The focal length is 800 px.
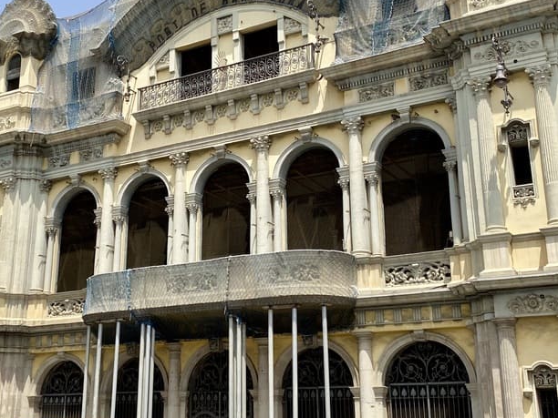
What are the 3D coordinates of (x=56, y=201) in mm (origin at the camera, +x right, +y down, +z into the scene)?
(-7019, -223, 24828)

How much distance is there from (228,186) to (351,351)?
683 centimetres

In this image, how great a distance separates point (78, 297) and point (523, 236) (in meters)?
12.6

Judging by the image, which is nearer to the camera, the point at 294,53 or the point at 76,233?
the point at 294,53

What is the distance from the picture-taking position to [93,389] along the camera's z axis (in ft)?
70.4

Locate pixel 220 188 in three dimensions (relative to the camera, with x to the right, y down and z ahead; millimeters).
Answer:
(-1762, -601, 23845)

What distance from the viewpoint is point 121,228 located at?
77.0 ft

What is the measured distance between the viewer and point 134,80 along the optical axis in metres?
24.9

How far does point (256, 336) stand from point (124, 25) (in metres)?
11.0

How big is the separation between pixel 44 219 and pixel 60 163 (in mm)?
1828

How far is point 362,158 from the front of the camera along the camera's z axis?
20.2 metres

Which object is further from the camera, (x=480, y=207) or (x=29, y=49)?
(x=29, y=49)

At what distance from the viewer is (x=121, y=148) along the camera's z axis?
2415 cm

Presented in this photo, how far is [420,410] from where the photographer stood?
722 inches

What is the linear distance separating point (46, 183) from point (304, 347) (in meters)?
10.5

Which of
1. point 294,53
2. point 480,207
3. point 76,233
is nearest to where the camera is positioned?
point 480,207

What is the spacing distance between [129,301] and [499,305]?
8.87 m

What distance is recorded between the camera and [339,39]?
2114 centimetres

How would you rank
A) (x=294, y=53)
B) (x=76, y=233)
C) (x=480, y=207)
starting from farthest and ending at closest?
(x=76, y=233) → (x=294, y=53) → (x=480, y=207)

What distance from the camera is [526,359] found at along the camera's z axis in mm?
16396

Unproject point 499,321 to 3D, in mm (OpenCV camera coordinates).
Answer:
(4390, 2234, 16722)

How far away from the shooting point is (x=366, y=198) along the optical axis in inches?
786

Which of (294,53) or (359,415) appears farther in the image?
(294,53)
